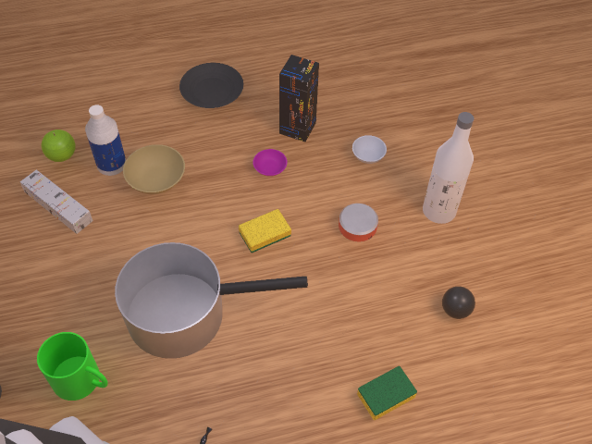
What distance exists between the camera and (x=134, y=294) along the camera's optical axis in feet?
5.077

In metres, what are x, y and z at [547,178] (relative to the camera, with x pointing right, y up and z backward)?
(0.583, 0.100, -1.751)

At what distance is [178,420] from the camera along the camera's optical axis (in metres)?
1.408

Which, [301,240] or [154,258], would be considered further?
[301,240]

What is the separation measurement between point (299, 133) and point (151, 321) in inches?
22.60

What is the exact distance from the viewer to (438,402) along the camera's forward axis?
143.4 cm

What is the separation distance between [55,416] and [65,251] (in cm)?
37.0

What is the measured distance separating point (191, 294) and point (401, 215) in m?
0.499

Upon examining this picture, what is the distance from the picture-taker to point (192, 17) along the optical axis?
6.756ft

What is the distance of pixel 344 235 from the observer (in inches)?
64.60

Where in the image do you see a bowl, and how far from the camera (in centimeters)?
(154, 168), 174.7 centimeters

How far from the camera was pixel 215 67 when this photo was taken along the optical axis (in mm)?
1923

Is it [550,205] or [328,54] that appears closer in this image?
[550,205]

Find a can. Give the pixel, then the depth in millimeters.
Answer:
[358,222], 1630 millimeters

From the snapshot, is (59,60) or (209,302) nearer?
(209,302)

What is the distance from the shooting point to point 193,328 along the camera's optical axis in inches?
55.32

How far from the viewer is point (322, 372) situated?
4.813 ft

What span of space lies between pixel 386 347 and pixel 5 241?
2.769 ft

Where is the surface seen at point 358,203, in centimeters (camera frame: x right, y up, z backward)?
(13.7, 4.0, -165.9)
